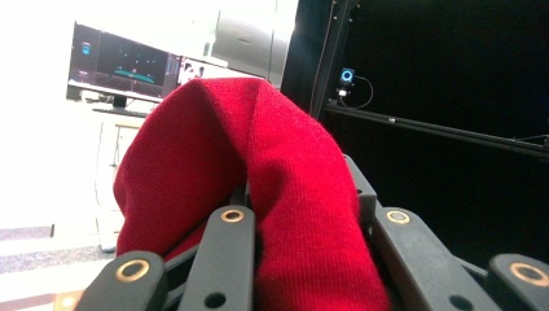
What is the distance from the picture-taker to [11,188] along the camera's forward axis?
1.50 m

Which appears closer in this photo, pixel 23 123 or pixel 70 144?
pixel 23 123

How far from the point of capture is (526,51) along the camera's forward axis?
1042 millimetres

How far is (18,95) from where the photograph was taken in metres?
1.41

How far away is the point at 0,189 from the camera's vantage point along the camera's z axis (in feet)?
4.84

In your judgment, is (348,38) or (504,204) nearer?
(504,204)

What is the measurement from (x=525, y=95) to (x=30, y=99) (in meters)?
2.24

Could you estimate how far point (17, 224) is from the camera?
5.048 ft

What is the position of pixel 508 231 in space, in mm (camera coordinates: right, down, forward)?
(895, 289, 1067)

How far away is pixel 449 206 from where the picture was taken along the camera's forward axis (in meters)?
1.21

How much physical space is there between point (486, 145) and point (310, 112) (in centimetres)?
95.0

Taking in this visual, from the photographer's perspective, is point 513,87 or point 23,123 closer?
point 513,87

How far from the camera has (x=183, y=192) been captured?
4.30 inches

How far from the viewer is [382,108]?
4.900 ft

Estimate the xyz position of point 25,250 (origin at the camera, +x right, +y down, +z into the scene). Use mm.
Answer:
(-1234, 470, 1381)

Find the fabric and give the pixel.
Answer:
[259, 195]

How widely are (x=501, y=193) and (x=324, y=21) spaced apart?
48.97 inches

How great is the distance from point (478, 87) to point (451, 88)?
0.335 ft
